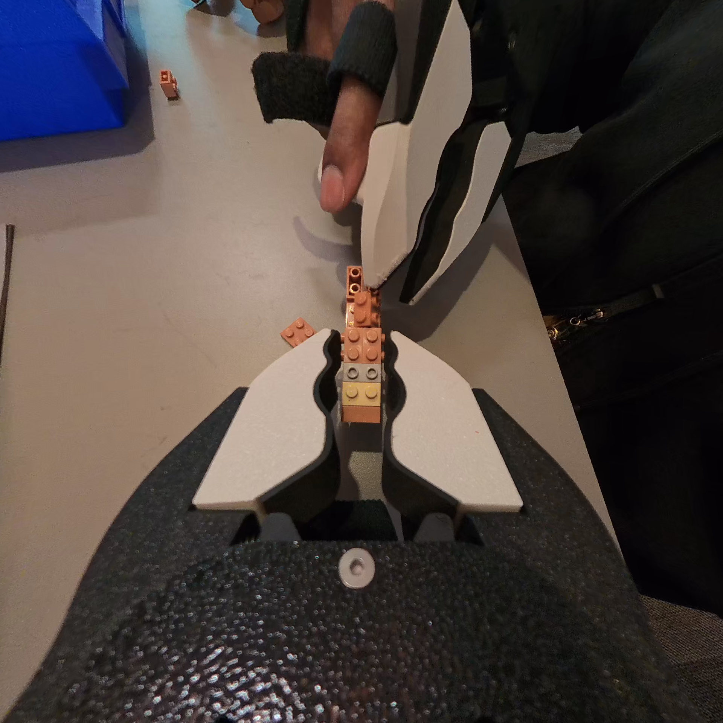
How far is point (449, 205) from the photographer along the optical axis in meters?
0.139

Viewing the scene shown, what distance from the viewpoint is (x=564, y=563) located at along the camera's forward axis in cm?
5.3

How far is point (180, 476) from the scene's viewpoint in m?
0.067

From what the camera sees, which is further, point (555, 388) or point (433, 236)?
point (555, 388)

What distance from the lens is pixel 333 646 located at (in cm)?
4.1

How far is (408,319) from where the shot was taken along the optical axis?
189 mm

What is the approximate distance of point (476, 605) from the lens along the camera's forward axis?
0.148 ft

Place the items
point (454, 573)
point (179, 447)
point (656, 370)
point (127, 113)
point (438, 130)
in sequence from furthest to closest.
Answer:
point (127, 113)
point (656, 370)
point (438, 130)
point (179, 447)
point (454, 573)

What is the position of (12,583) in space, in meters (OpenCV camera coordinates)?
(-0.149, 0.095, 0.130)

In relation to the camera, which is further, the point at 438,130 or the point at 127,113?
the point at 127,113

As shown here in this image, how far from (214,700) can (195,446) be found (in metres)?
0.048

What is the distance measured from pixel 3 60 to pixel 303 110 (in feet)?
0.669

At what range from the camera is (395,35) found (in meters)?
0.101

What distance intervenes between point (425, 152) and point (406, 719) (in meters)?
0.141

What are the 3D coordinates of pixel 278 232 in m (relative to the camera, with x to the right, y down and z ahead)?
(-0.056, -0.088, 0.206)

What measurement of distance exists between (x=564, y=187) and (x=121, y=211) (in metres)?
0.312

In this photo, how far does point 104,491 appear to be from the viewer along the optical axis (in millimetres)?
144

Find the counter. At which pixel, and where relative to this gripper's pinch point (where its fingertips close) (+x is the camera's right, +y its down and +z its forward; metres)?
[117, 313], offset (-0.141, -0.017, 0.034)
